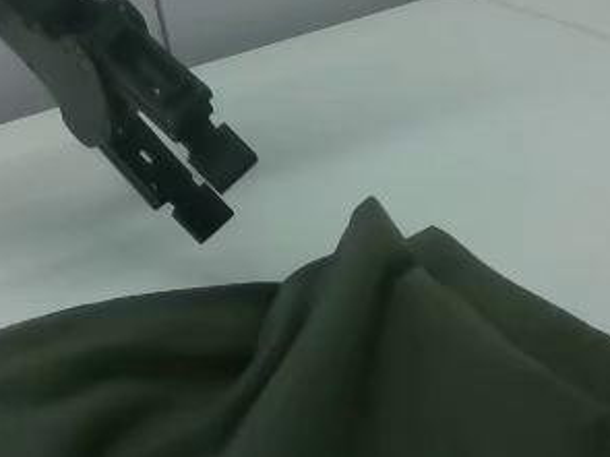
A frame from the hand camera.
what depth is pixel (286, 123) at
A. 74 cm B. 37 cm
A
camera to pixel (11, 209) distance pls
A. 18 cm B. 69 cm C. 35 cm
B
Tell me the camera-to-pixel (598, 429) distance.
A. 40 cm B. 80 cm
A
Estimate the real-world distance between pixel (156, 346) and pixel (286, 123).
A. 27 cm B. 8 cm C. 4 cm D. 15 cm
A
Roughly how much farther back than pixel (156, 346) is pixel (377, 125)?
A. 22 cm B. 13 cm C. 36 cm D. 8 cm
A
